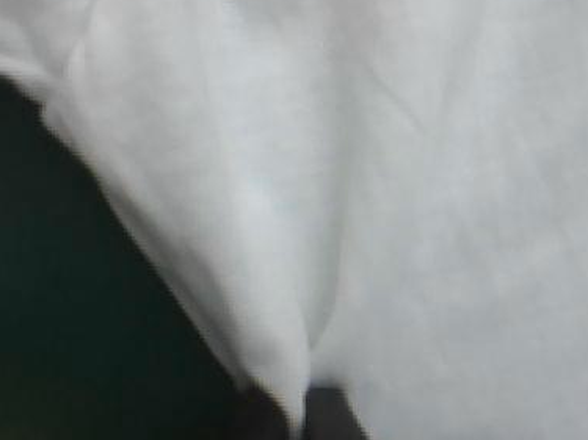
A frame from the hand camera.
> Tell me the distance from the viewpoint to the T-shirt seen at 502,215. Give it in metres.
~0.121 m
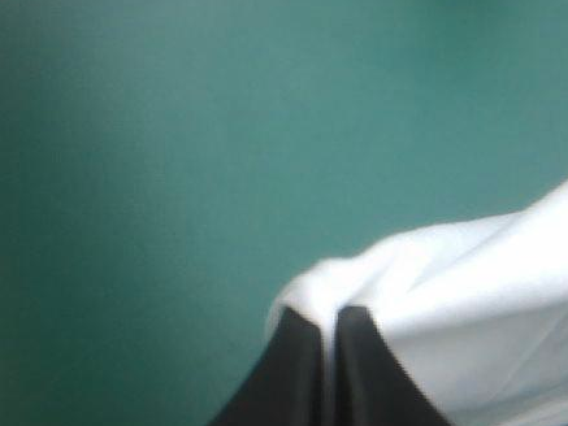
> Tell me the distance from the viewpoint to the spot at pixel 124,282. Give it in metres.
~0.502 m
